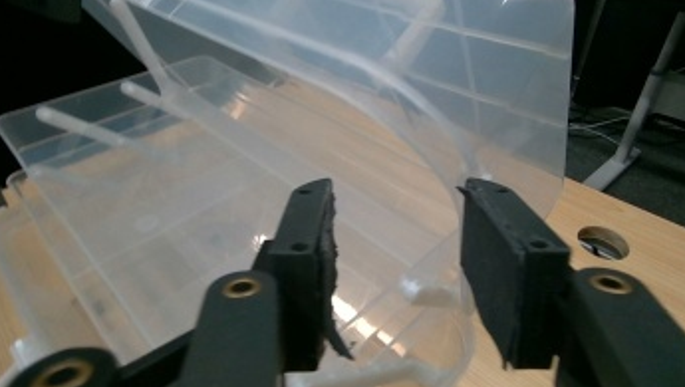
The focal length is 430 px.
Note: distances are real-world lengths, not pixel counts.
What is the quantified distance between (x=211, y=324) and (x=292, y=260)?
1.7 cm

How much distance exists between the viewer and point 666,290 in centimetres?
38.2

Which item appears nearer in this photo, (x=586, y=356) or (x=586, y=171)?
(x=586, y=356)

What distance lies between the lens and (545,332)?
0.074m

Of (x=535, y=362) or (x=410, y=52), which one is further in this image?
(x=410, y=52)

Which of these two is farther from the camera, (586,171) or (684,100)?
(586,171)

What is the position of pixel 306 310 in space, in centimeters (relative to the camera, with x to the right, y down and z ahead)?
(-0.6, 2.1, 7.7)

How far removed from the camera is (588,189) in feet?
1.641

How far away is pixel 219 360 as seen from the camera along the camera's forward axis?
0.056 meters

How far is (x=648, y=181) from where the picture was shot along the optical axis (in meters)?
1.535

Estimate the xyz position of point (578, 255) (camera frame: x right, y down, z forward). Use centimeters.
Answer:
(23.5, 6.1, 41.8)

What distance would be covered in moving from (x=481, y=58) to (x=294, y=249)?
9.4 centimetres

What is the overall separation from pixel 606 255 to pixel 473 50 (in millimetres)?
384

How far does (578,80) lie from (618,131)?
1.073 ft

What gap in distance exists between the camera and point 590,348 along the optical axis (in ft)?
0.196

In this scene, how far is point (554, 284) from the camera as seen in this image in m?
0.071

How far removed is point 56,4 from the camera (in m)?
0.276
